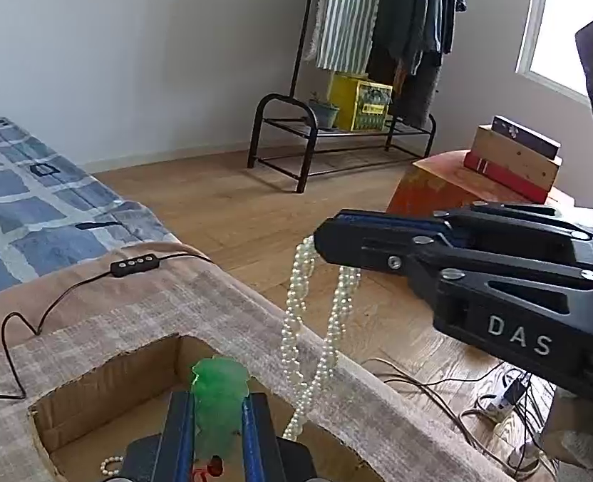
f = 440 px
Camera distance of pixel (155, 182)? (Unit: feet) 5.6
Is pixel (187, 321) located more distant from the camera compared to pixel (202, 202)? no
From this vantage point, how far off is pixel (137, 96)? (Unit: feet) 5.5
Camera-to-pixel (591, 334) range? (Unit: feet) 0.3
